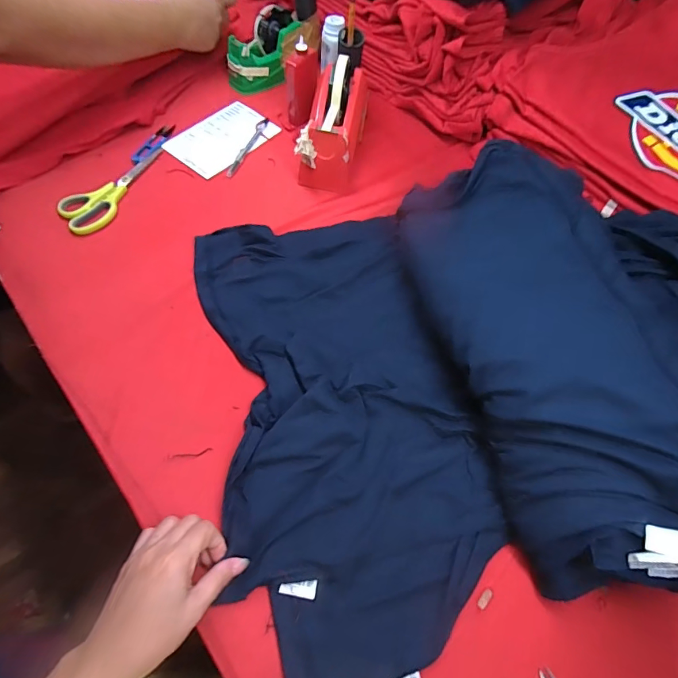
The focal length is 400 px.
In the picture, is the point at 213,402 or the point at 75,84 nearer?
the point at 213,402

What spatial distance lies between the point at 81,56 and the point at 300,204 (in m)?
0.329

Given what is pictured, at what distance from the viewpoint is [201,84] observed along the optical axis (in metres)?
0.693

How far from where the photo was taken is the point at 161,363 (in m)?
0.465

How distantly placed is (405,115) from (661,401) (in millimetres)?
613

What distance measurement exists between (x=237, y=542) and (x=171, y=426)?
0.469 ft

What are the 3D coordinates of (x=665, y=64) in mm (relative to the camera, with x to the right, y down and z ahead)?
(455, -383, 561)

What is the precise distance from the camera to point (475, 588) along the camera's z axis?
381 millimetres

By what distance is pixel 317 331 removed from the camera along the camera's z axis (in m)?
0.474

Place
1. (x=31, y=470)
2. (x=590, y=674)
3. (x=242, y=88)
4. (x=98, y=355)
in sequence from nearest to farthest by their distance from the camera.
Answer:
1. (x=590, y=674)
2. (x=98, y=355)
3. (x=242, y=88)
4. (x=31, y=470)

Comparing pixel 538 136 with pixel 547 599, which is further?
pixel 538 136

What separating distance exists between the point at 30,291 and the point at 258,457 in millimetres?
351

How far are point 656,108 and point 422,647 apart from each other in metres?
0.722

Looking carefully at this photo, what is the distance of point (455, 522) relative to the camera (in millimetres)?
392

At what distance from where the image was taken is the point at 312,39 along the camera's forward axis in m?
0.710

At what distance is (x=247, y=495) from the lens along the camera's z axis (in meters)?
0.385

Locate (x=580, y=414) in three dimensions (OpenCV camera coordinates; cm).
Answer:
(21.0, 6.6, 35.0)

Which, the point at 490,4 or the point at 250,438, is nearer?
the point at 250,438

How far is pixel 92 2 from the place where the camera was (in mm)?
497

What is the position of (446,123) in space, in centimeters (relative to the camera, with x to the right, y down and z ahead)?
(17.6, -35.4, 66.2)

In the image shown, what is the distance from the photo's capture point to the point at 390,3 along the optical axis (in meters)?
0.658

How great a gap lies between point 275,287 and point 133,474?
0.861ft

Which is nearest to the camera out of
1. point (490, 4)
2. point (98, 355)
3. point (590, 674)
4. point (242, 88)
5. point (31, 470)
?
point (590, 674)
